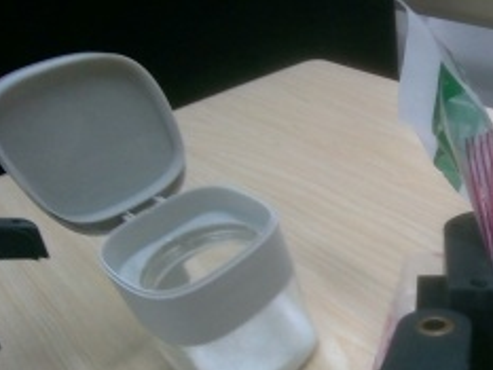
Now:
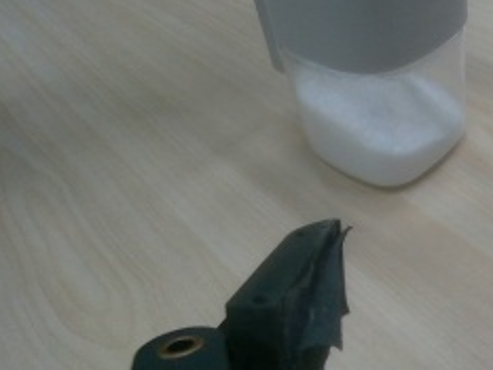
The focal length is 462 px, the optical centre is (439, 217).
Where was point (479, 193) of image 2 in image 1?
out of view
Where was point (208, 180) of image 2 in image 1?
out of view
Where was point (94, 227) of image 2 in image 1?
out of view
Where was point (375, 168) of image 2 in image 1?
out of view
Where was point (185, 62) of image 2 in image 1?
[92, 273]
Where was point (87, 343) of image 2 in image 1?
out of view
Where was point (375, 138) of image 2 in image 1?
out of view
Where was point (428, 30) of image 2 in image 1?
[244, 305]
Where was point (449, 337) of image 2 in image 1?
out of view
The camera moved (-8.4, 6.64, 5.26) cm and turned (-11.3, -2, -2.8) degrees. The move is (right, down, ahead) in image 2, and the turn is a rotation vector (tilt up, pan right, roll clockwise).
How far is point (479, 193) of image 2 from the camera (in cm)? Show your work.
In image 1: out of view, so can't triangulate
Estimated depth ≈ 22.8 cm
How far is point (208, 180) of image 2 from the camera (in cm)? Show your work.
In image 1: out of view, so can't triangulate
Estimated depth ≈ 24.0 cm
